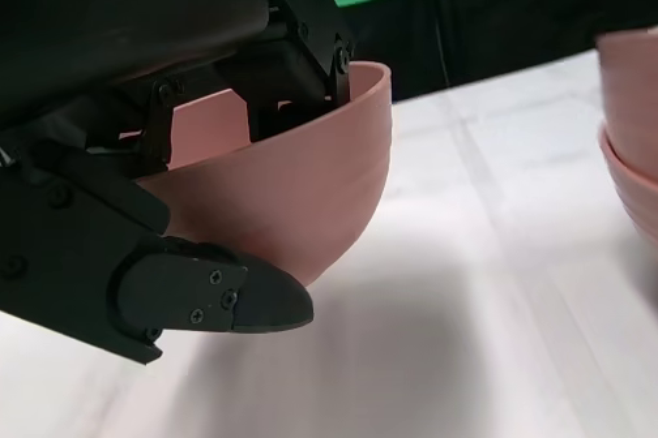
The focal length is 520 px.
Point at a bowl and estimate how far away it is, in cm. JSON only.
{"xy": [644, 65], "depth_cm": 13.2}
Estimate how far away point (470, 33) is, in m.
0.696
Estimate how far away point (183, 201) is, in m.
0.124
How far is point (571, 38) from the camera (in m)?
0.673
